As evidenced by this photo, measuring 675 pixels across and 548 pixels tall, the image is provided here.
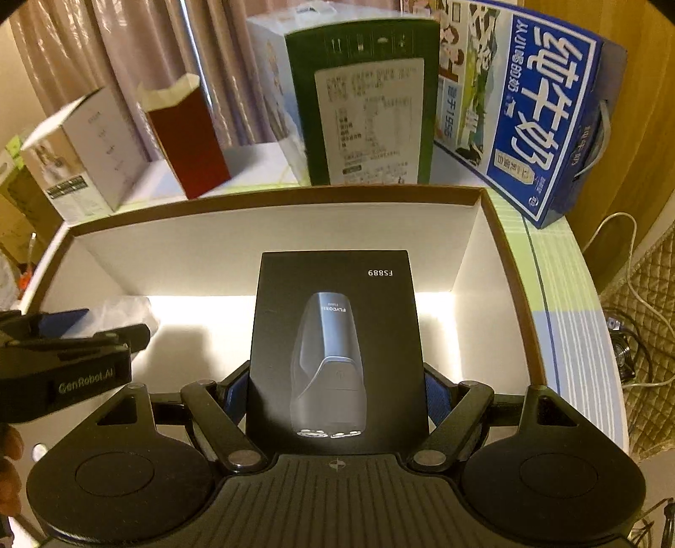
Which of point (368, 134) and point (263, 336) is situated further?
point (368, 134)

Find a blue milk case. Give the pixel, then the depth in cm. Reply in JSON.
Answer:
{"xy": [544, 113], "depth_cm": 21.1}

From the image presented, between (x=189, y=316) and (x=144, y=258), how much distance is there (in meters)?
0.07

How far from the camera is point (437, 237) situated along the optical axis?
0.21m

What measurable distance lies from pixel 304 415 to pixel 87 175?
45.7cm

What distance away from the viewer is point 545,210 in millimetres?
273

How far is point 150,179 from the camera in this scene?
428 mm

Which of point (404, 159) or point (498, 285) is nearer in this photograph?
point (498, 285)

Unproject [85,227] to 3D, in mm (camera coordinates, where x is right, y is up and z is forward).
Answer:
(-218, 56, 205)

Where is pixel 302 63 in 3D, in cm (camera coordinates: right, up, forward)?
(-2.4, 15.9, 17.7)

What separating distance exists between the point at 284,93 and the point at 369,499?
28.1 centimetres

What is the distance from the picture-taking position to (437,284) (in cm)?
25.2

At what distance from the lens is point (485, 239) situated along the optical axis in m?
0.17

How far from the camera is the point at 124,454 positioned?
4.9 centimetres

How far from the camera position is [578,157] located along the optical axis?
219 millimetres

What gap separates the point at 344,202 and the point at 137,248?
7.06 inches

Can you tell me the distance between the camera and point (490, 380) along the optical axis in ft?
0.55

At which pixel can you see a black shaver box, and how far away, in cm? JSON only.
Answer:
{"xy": [337, 349], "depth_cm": 12.0}
